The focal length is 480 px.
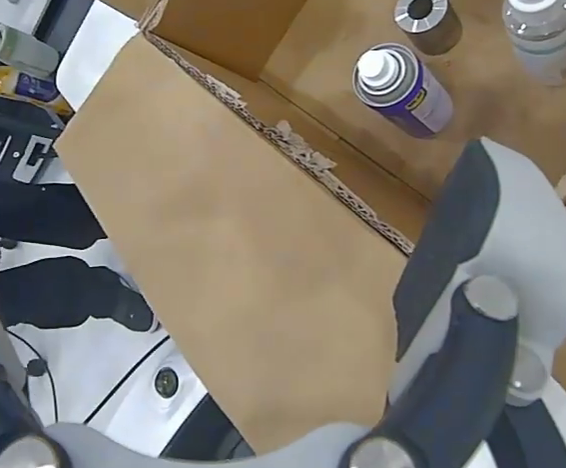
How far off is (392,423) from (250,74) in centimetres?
44.1

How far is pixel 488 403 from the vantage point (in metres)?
0.072

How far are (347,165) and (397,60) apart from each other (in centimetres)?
7.9

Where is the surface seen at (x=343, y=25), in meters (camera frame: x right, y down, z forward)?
(0.058, -0.188, 0.434)

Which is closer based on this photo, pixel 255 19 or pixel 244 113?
pixel 244 113

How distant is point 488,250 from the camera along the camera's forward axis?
3.20 inches

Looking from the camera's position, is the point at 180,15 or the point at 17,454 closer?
the point at 17,454

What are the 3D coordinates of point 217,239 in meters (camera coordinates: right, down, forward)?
(-0.039, 0.006, 0.285)

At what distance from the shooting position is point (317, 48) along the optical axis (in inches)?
17.66

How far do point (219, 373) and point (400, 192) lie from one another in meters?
0.179

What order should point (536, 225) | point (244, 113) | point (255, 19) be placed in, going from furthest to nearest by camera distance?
1. point (255, 19)
2. point (244, 113)
3. point (536, 225)

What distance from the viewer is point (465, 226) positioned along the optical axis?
8.8 centimetres

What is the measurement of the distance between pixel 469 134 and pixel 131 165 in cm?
25.6

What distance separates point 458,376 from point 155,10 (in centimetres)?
36.6

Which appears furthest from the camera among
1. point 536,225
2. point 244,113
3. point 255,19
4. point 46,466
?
point 255,19

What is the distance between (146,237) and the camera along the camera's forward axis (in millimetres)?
311

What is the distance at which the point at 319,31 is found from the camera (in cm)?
44.7

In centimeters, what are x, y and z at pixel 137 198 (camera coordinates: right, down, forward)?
(-9.8, -2.0, 32.2)

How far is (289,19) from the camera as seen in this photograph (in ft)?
1.504

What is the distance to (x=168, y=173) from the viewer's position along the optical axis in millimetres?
312

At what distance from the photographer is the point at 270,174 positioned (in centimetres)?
27.6

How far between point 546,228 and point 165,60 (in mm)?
305
